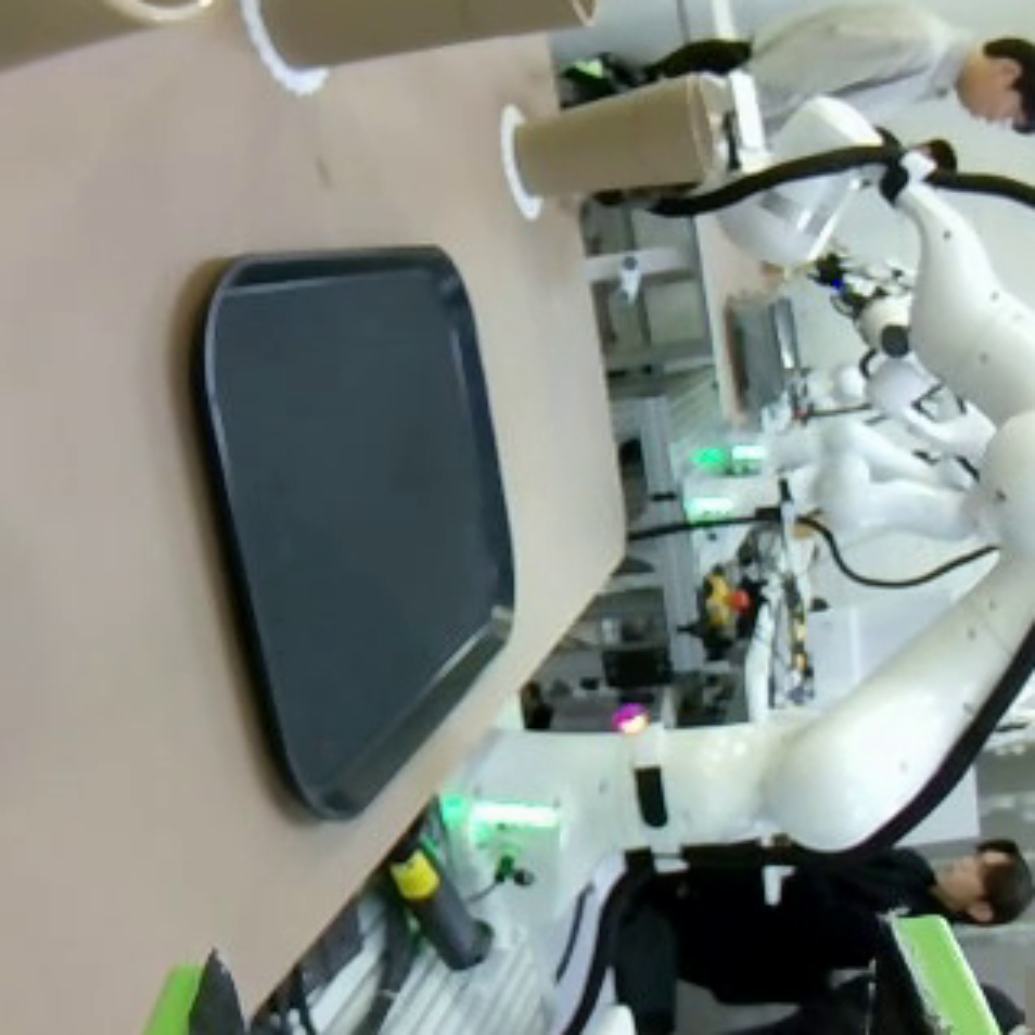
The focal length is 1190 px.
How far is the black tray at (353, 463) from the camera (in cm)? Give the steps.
True size ≈ 26.3 cm
Edges: (318, 256), (405, 759)
Apparent size = sqrt((405 - 318)^2 + (759 - 256)^2) = 510 px
Depth = focal length * true size / apparent size = 1190 * 26.3 / 510 = 61.4 cm
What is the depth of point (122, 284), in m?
0.44
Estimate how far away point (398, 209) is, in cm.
70.9
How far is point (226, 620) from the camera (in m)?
0.49
